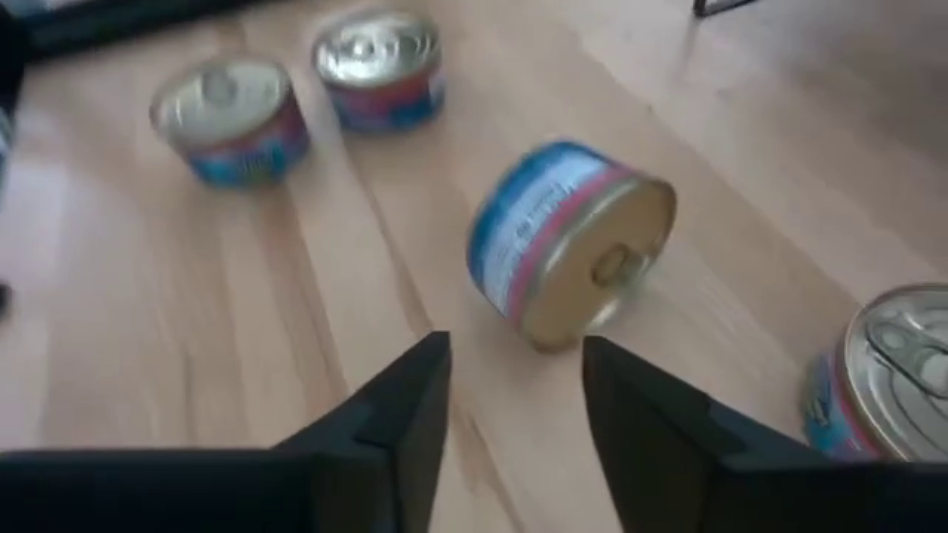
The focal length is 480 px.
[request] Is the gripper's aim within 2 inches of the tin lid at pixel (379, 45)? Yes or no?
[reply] no
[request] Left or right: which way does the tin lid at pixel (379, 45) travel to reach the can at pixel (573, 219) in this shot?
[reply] right
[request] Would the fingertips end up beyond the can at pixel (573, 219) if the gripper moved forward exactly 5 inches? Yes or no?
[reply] yes
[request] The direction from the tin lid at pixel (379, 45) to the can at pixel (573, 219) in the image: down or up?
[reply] down
